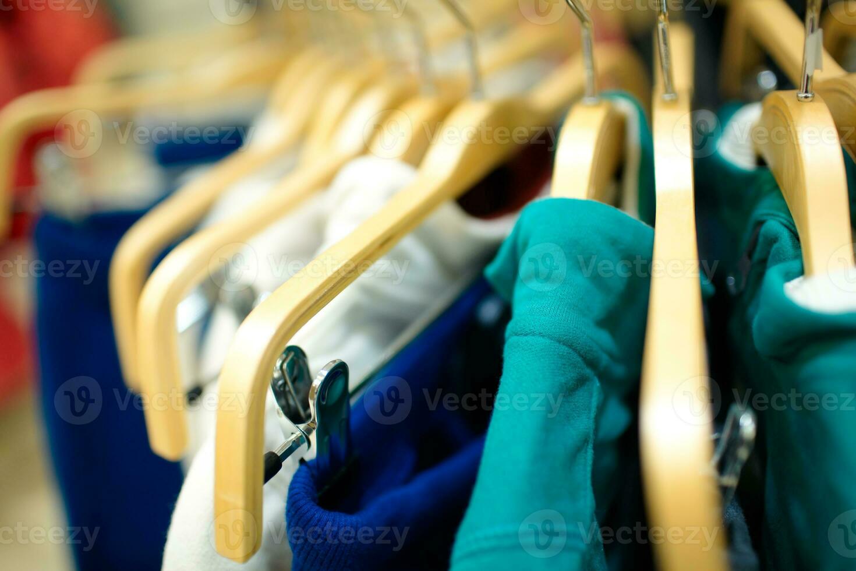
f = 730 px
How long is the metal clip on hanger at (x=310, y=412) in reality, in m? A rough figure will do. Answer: 0.06 m
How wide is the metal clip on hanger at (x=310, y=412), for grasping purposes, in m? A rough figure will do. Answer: 0.03 m
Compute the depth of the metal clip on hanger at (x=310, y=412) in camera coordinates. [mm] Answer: 347 mm
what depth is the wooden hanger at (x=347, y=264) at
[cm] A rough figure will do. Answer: 35 cm
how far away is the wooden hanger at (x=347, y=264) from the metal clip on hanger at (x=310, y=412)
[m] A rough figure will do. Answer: 0.07 m
